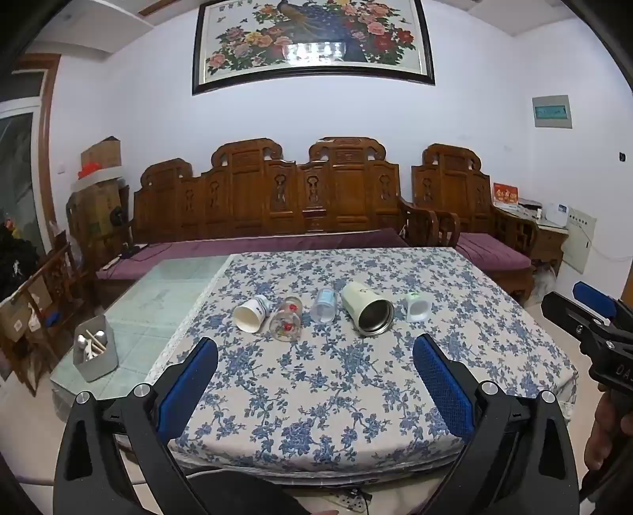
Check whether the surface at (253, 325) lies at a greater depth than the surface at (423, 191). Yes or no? no
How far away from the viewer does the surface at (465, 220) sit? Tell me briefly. 5.1 ft from the camera.
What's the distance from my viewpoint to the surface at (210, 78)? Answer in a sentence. I'd say 4.2 ft.
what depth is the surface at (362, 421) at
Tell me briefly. About 1.1 ft from the camera.
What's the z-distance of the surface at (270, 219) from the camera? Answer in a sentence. The surface at (270, 219) sits about 5.3 ft away.
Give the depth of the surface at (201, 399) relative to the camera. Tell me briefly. Depth: 1.2 ft.
